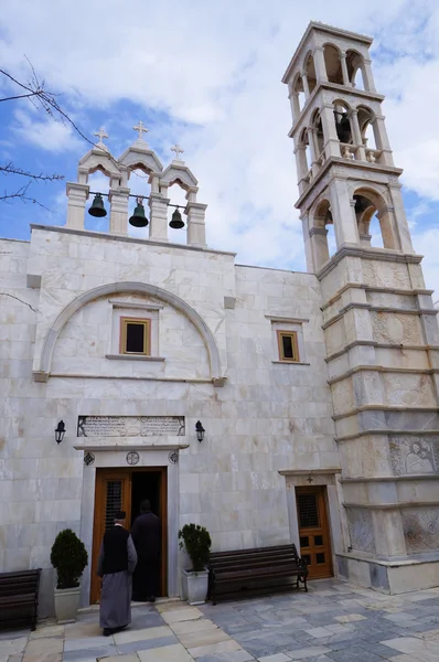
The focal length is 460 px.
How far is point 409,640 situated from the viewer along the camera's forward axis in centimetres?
614

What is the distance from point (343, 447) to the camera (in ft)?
34.9

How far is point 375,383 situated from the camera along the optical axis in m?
10.1

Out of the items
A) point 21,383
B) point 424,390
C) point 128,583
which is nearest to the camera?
point 128,583

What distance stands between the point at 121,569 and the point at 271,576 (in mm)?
3303

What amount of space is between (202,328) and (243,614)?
5.70 metres

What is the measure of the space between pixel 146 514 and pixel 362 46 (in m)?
14.8

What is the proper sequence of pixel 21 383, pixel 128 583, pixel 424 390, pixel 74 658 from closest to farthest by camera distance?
1. pixel 74 658
2. pixel 128 583
3. pixel 21 383
4. pixel 424 390

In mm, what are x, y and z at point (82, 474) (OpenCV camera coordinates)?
(-2662, 2790, 8852)

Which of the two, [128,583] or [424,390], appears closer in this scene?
[128,583]

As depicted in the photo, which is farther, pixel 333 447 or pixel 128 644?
pixel 333 447

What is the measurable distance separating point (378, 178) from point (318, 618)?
1053cm

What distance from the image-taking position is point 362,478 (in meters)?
9.73

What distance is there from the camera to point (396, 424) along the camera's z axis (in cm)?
1005

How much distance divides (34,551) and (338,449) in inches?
267

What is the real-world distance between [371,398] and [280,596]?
4385 millimetres

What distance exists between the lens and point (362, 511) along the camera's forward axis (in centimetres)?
974

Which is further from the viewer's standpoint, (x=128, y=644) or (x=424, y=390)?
(x=424, y=390)

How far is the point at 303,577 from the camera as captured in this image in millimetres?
9078

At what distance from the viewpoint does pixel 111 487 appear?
366 inches

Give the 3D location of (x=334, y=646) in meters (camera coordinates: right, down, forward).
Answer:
(1.54, 4.21, 6.10)

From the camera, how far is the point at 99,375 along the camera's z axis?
9539mm

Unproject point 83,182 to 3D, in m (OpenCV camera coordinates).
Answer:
(-3.24, -3.53, 10.85)
